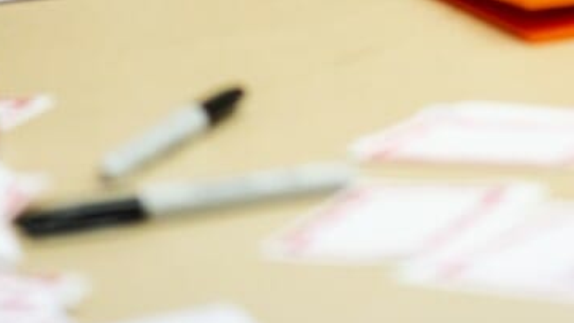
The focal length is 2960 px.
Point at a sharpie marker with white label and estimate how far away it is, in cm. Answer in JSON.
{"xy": [190, 199], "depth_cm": 106.6}
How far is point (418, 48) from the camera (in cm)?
119.3
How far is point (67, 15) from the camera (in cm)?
125.5
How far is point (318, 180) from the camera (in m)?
1.07
